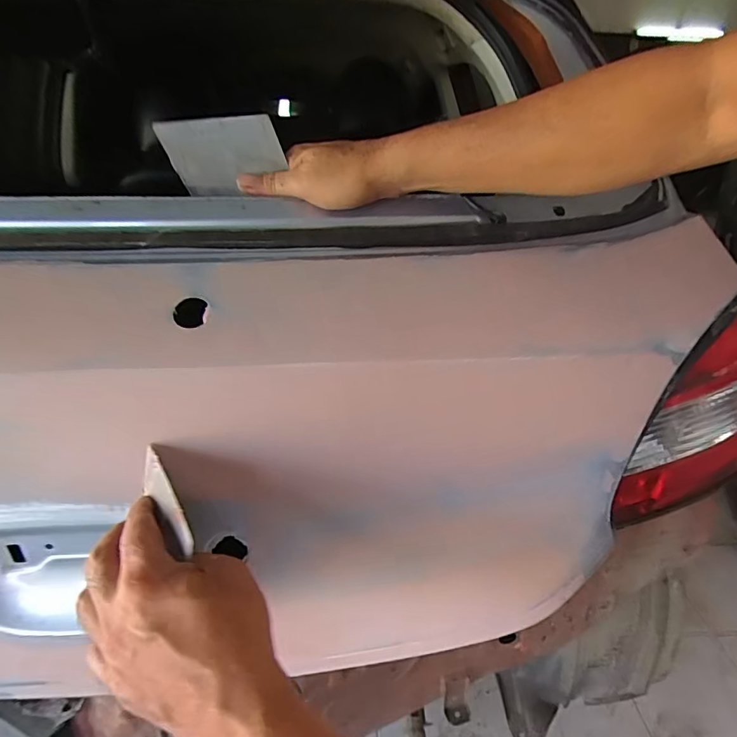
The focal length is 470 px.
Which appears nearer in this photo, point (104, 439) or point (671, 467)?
point (104, 439)

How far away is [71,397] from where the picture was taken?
335 mm

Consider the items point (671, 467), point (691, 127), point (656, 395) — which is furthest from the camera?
point (671, 467)

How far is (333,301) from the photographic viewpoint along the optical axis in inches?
14.66

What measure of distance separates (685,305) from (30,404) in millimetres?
555

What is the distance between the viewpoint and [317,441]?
372 millimetres

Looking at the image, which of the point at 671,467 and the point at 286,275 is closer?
the point at 286,275

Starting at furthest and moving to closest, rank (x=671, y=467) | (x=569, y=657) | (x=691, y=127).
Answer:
(x=569, y=657) > (x=671, y=467) > (x=691, y=127)

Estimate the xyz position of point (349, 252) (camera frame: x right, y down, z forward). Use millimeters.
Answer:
(-16, -96, 394)

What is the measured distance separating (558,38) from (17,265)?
65.0 centimetres

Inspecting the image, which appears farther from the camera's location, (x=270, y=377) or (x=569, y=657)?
(x=569, y=657)

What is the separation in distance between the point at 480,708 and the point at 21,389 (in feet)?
3.84

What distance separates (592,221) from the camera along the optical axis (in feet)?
1.54

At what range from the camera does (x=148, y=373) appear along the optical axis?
33.3 cm

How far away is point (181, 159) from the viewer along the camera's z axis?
413 millimetres

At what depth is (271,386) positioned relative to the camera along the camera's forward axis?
351 millimetres

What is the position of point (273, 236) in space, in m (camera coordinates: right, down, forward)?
(-0.079, -0.110, 0.393)

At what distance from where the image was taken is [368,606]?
397 mm

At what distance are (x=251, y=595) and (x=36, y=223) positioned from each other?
1.091 ft

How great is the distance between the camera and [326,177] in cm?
38.7

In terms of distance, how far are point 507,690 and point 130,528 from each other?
2.614ft

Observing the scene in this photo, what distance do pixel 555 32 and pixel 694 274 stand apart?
1.178 ft

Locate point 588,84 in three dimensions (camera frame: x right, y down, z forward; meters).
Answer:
(0.158, -0.204, 0.340)
